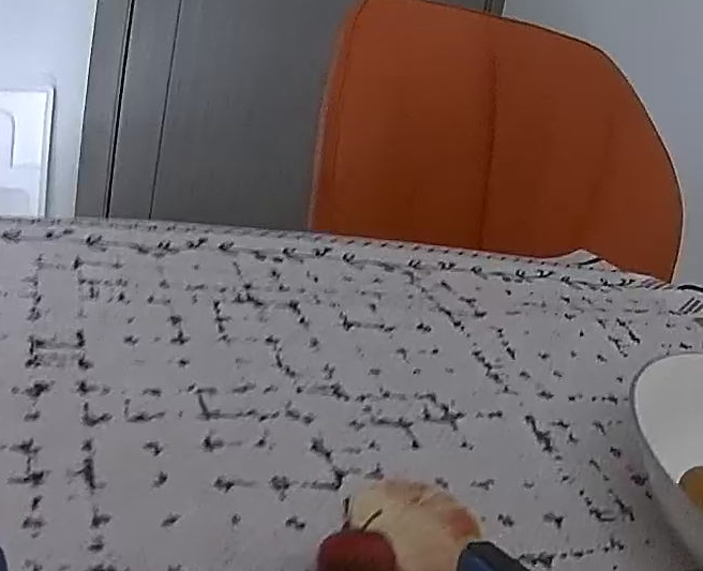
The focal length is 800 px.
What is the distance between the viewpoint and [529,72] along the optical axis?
0.868 metres

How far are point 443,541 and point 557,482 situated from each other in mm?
94

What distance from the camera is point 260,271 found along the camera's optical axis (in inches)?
17.84

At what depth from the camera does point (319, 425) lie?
32.5cm

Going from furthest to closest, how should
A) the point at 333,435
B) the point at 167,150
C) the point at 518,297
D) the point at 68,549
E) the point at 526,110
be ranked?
1. the point at 167,150
2. the point at 526,110
3. the point at 518,297
4. the point at 333,435
5. the point at 68,549

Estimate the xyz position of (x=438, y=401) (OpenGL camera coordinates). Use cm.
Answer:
(4.1, -5.3, -36.5)

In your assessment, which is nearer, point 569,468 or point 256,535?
point 256,535

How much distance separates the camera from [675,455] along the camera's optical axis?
351 millimetres

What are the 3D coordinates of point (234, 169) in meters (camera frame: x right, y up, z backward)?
(-0.256, 0.259, -1.751)

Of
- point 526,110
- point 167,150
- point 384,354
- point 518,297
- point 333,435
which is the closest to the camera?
point 333,435

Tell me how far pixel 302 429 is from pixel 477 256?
0.918 feet

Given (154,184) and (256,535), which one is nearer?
(256,535)

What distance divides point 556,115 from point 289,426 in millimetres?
667

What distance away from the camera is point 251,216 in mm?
1806

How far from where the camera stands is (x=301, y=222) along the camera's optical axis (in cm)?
184.8

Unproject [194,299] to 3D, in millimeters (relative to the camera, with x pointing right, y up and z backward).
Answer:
(-80, -7, -404)

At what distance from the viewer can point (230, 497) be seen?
0.269 metres

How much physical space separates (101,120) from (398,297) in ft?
4.342

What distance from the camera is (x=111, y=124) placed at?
162.1 centimetres

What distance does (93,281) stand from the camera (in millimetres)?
400

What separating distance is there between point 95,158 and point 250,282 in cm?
132.3

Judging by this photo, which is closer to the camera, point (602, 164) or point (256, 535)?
point (256, 535)

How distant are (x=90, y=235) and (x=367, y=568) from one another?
28.9 centimetres
